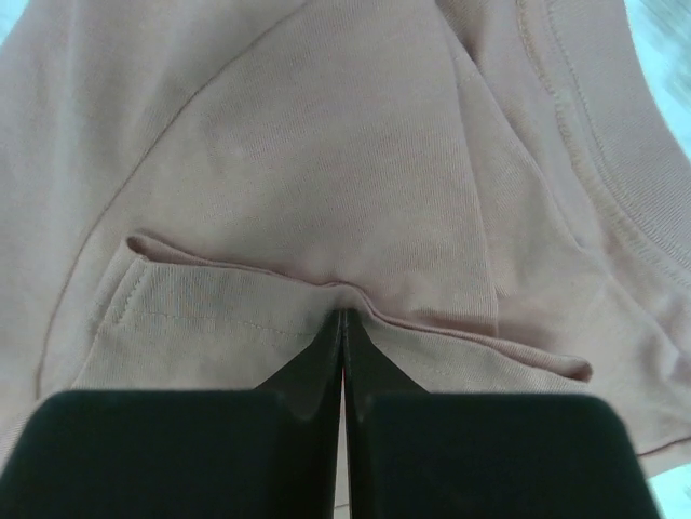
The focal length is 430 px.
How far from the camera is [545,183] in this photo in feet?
0.44

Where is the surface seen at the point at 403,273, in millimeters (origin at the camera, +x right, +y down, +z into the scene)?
(18, 3, 137)

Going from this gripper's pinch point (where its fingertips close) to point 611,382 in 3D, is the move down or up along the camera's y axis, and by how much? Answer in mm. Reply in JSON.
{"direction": "down", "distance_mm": 23}

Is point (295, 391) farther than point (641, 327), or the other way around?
point (641, 327)

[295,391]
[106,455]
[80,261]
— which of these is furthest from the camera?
[80,261]

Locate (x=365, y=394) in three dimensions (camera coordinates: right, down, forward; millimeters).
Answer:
(4, 23, 77)

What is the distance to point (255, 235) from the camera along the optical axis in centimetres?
13.3

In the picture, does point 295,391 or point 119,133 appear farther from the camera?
point 119,133

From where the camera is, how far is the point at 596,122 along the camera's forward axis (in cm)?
13.0

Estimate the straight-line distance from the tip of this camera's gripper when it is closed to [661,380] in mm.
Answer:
118

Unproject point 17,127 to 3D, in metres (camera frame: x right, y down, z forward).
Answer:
(-0.095, -0.039, 0.121)

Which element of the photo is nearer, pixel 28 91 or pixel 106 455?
pixel 106 455

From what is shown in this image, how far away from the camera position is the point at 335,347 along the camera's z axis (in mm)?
107

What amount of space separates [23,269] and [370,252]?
11.3 centimetres

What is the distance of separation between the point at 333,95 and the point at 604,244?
0.10 meters

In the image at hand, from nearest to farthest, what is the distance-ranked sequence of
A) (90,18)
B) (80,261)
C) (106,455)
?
(106,455) → (90,18) → (80,261)

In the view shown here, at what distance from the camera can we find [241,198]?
129 millimetres

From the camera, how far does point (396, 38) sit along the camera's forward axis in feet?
0.40

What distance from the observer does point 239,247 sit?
135mm

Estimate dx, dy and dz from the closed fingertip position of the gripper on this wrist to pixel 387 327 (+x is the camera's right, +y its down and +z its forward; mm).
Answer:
(15, 2, -6)

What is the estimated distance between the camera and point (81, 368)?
0.470 feet

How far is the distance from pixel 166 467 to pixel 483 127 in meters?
0.13

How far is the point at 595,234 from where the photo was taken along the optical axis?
141mm

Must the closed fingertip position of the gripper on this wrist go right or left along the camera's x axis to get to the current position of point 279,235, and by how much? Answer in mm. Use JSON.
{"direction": "left", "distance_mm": 19}

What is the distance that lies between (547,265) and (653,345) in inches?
1.98

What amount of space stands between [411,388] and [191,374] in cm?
9.3

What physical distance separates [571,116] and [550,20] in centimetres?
2.8
